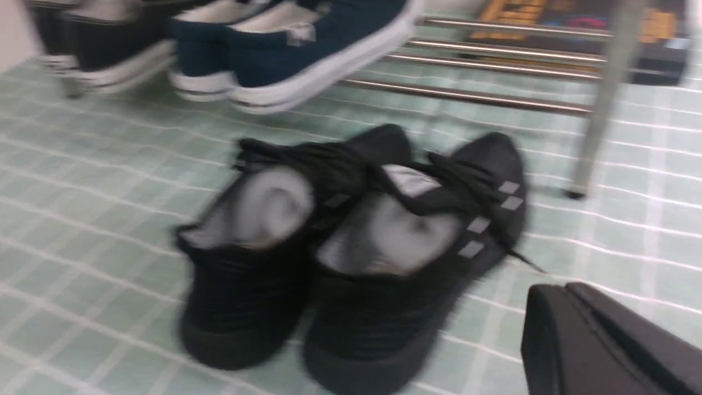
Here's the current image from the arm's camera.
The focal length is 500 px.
is the surface at 514,118 closer than 100 cm to the camera
Answer yes or no.
yes
I'd like the distance from the camera to the surface at 626,97.
57.3 cm
Estimate the distance from the camera to the surface at 542,230.
42.3 cm
Give me the depth of the surface at 75,339.
37.1 cm
Report the point-to-point distance between the surface at 542,230 and the surface at 267,18.
31.7 cm
20 cm — is the surface at 663,246 closer than that to the camera? Answer yes or no.
no
I'd like the distance from the camera to the surface at 267,18.
48.1 cm
